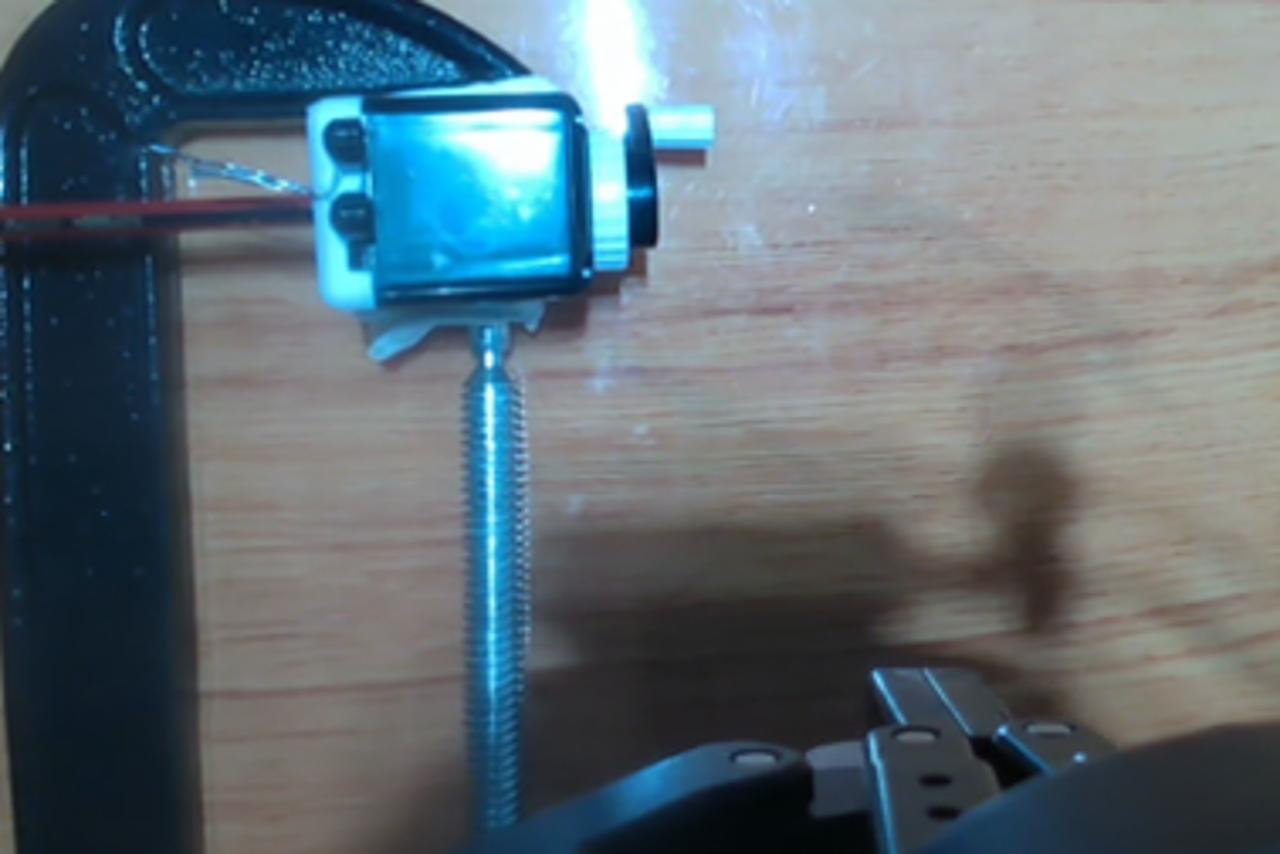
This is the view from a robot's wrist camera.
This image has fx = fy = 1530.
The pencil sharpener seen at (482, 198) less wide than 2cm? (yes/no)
no

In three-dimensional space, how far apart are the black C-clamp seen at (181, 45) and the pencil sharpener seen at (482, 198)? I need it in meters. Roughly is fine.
0.11m

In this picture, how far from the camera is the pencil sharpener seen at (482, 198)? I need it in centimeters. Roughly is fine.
33cm

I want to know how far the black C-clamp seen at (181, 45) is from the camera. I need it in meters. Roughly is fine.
0.39m

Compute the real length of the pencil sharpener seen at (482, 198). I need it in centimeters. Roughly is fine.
8cm

